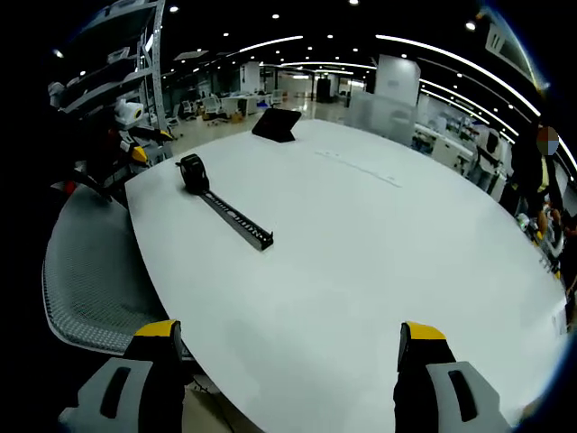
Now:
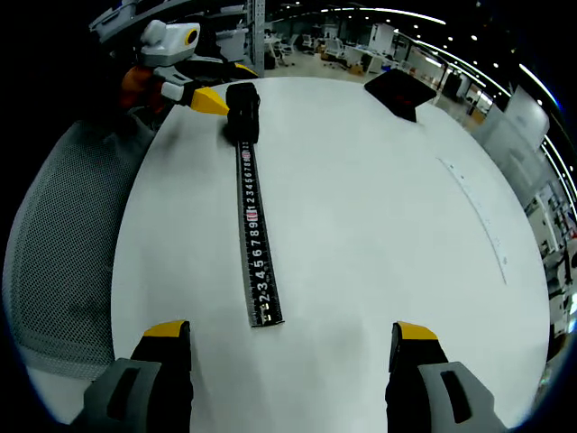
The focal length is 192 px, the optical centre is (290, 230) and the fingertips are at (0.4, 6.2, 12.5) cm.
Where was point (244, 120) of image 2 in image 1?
[198, 178]
